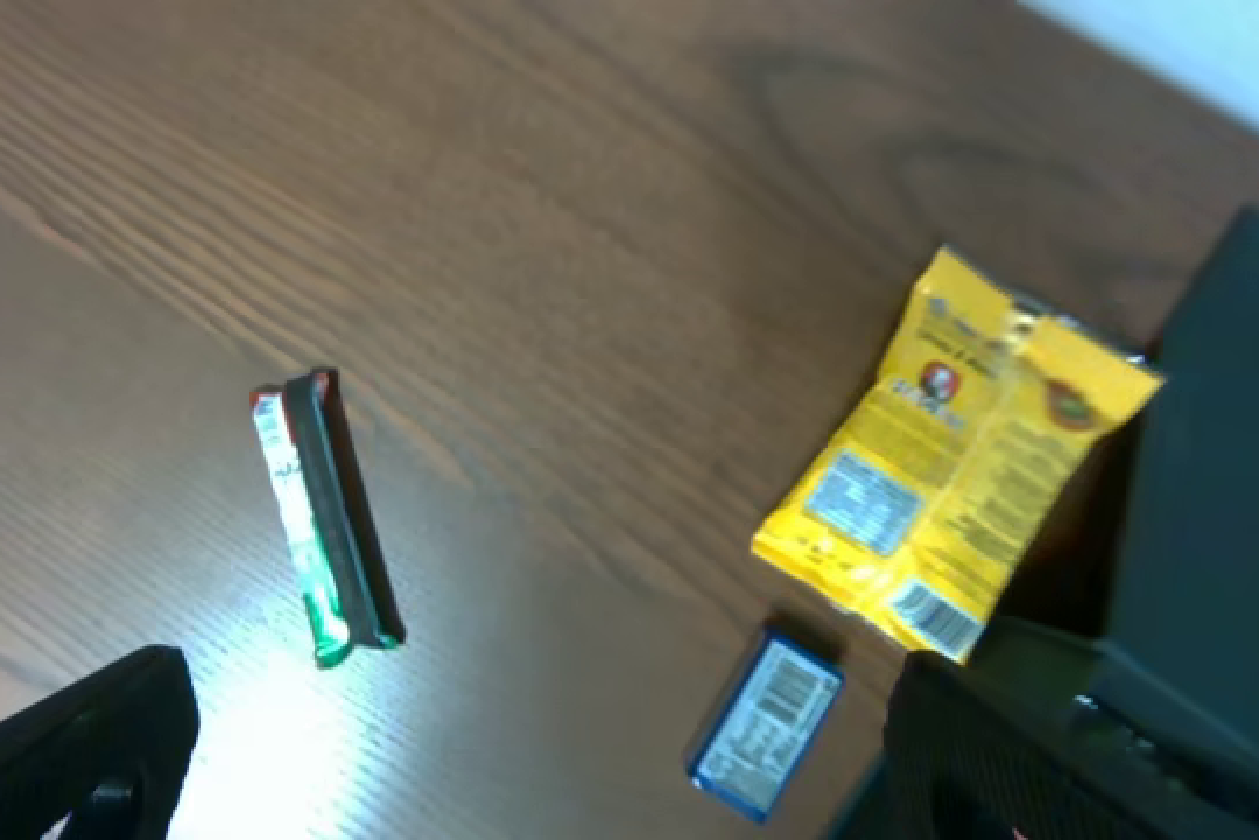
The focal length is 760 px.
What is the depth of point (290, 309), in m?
0.377
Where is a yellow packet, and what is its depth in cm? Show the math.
Location: (905, 523)
Edges: (861, 612), (1051, 313)
Size in pixels = √((1051 - 861)² + (612 - 313)²) = 354 px
Actual size ≈ 16.4 cm
Depth = focal length × actual size / size in pixels = 760 × 16.4 / 354 = 35.2 cm
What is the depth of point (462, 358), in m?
0.374
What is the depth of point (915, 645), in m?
0.342
